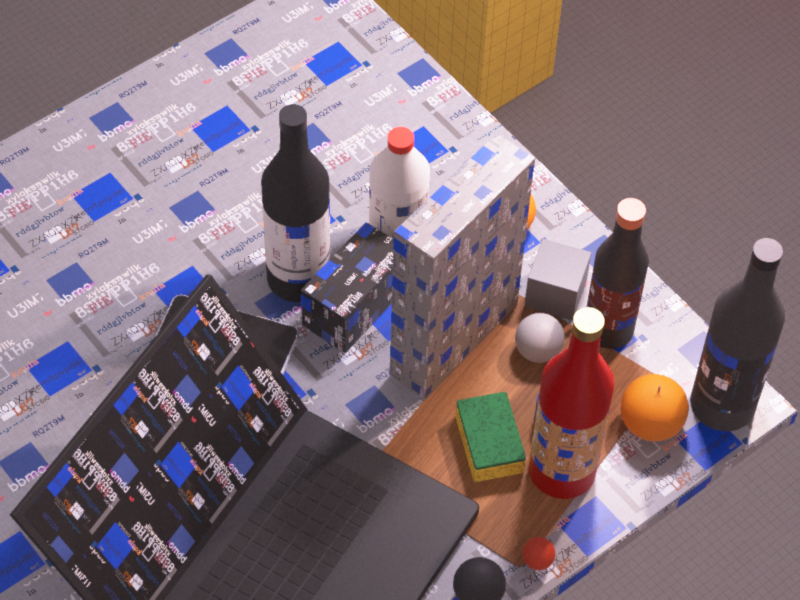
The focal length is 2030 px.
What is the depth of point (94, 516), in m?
2.083
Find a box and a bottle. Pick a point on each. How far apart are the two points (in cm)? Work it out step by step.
Box: pixel (459, 265), depth ~ 215.6 cm
Bottle: pixel (620, 275), depth ~ 224.0 cm
Gap across the image ~ 18.0 cm
Depth gap = 224.0 - 215.6 = 8.4 cm
Total distance = sqrt(gap across the image**2 + depth gap**2) = sqrt(18.0**2 + 8.4**2) = 19.9 cm
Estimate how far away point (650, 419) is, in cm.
224.0
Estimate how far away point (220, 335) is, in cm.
219.3
